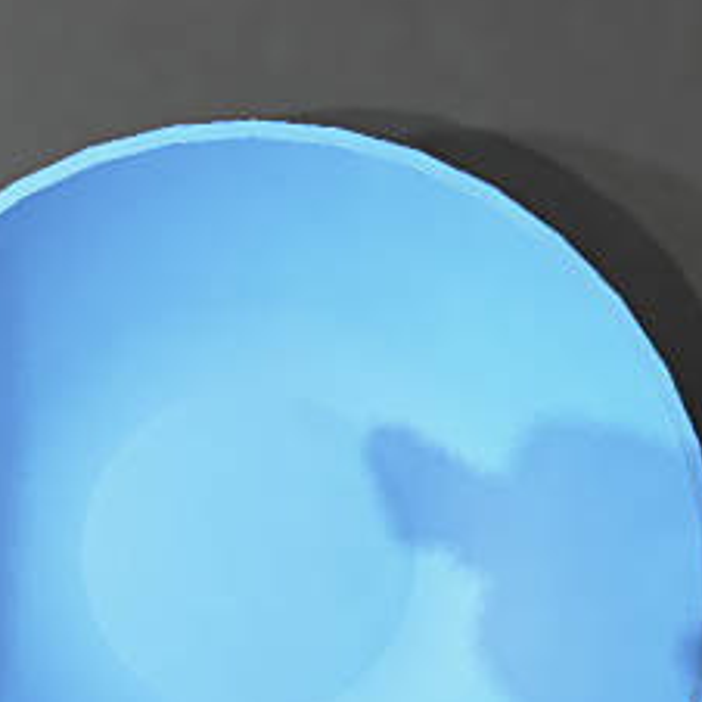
How much extra depth does the spot at (430, 641) have over the spot at (324, 150)?
=> about 4.1 centimeters
what is distance between the bowl near (250, 576) and the spot at (542, 364)
=> about 7.8 centimeters
what depth is the bowl near (250, 576) at
=> about 25.7 centimeters
Give the depth of the spot at (542, 364) relative to the camera.
=> about 23.9 centimeters
Distance of the spot at (150, 271) from the lens?
=> about 24.2 centimeters
Camera-to-spot at (54, 483) range?
=> about 25.3 centimeters
what's the real distance the spot at (150, 271) to the spot at (430, 641)
=> about 10.1 centimeters
